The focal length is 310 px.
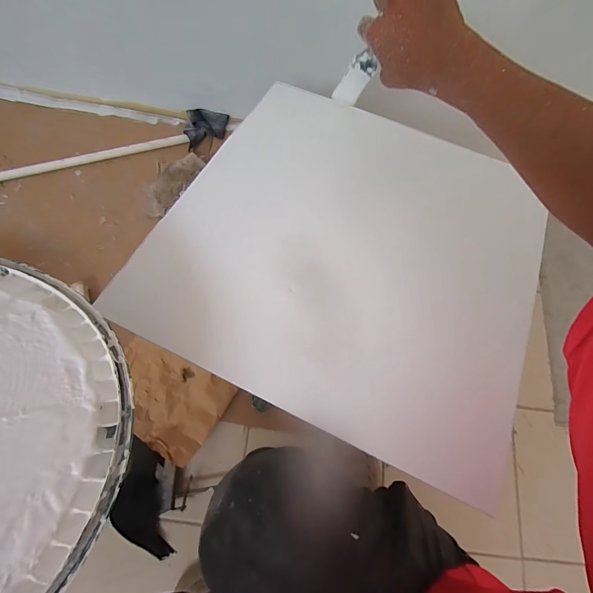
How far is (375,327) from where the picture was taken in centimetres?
38.4

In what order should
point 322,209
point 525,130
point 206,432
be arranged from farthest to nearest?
1. point 206,432
2. point 322,209
3. point 525,130

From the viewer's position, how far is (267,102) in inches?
20.23

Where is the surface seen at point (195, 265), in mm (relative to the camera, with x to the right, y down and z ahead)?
(-125, -39, 384)

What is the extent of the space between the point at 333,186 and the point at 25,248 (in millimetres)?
799

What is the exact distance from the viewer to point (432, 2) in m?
0.308

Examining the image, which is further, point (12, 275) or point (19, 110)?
point (19, 110)

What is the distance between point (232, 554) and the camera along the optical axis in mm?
241

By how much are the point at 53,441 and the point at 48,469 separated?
17 mm

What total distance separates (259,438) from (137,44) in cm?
99.6

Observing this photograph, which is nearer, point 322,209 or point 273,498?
point 273,498

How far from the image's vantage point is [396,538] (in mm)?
331

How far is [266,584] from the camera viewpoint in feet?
0.784

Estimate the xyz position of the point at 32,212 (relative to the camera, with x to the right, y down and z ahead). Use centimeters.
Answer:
(-68.7, -21.8, 80.6)

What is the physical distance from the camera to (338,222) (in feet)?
1.446

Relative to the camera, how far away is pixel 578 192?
25.4 cm

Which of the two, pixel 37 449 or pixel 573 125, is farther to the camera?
pixel 573 125

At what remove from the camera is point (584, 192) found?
25.0 centimetres

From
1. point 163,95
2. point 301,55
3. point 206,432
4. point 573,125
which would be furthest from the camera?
point 163,95

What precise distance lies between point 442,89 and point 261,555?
0.455 m

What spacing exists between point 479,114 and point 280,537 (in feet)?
1.389

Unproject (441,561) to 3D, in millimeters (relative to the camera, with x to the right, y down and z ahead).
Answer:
(174, 318, 372)

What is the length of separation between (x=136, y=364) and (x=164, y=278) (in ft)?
1.304
